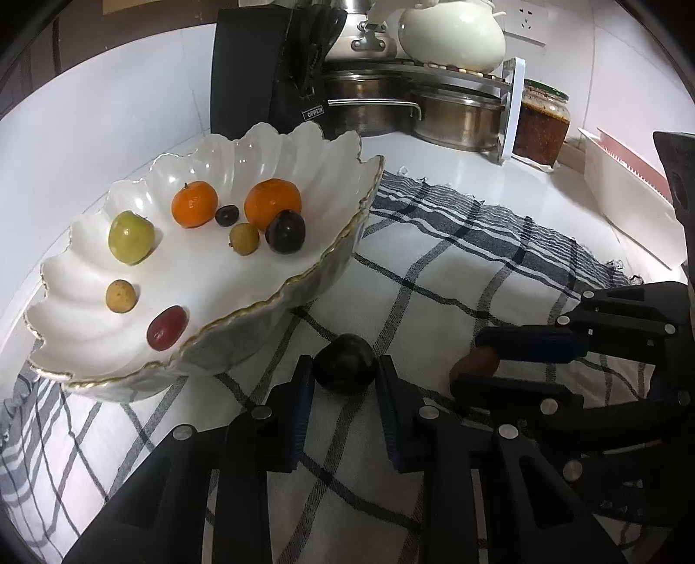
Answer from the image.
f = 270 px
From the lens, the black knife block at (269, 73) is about 7 inches away.
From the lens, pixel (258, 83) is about 8 inches away.
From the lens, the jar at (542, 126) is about 10 inches away.
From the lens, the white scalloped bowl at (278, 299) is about 3 inches away.
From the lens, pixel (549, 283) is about 6 inches away.
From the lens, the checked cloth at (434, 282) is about 7 inches away.
